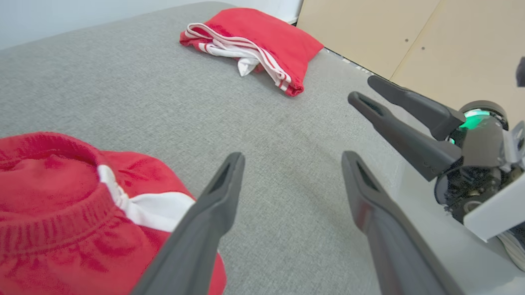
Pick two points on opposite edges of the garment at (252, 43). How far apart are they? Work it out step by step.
Physical size ≈ 16.2 cm
Endpoints: (205, 22), (307, 68)
Size in pixels = √((307 − 205)² + (68 − 22)²) = 112 px
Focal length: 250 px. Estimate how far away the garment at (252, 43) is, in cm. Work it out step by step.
Depth = focal length × physical size / size in pixels = 250 × 16.2 / 112 = 36.2 cm
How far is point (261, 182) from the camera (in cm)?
21.8
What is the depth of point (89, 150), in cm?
13.8
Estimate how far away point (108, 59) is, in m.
0.282
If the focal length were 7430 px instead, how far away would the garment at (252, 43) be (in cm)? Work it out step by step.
Depth = focal length × physical size / size in pixels = 7430 × 16.2 / 112 = 1074.7 cm
